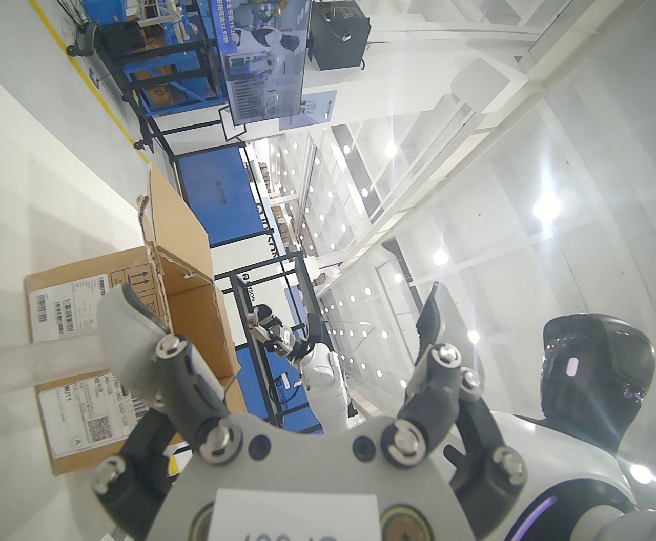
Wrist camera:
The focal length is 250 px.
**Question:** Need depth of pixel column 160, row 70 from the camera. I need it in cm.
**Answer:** 245.0 centimetres

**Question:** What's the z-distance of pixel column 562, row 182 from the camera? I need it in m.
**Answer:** 4.020 metres

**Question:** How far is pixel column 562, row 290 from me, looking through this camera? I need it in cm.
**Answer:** 416.9 centimetres

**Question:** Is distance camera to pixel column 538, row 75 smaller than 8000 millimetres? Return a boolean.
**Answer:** True

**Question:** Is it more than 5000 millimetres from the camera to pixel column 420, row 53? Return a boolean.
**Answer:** False

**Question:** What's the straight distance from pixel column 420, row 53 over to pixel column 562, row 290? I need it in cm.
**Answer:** 465.2 centimetres

